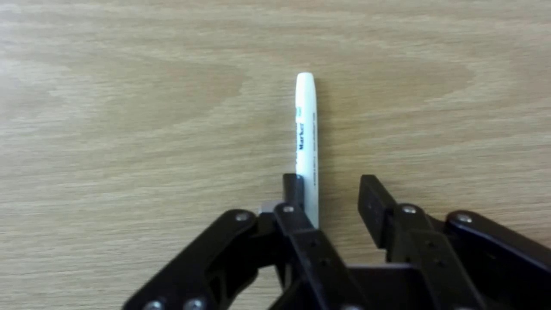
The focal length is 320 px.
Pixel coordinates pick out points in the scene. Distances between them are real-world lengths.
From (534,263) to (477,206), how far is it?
3.67 inches

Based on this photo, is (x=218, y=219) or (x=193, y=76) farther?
(x=193, y=76)

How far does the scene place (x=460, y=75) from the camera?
175 mm

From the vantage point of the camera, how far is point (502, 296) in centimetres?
10.8

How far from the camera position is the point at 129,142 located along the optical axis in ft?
0.565

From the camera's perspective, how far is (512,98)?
177 millimetres

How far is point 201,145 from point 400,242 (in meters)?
0.110

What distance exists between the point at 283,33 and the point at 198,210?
108mm

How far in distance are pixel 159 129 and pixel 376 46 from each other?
0.417 ft

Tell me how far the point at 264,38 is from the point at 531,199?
176mm

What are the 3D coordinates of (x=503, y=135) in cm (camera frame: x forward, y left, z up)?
(17.8, -12.8, 1.2)

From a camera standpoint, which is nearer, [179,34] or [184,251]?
[184,251]

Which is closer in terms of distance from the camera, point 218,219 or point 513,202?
point 218,219

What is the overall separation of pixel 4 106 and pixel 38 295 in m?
0.105

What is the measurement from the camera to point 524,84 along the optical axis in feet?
0.579

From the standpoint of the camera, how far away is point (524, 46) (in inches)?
6.90

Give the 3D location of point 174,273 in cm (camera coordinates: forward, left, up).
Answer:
(9.0, 2.9, -3.3)

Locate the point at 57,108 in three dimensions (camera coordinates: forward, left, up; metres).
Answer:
(0.170, 0.118, 0.026)

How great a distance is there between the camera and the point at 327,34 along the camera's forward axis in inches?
6.77

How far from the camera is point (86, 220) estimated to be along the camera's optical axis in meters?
0.174

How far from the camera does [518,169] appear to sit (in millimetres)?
180
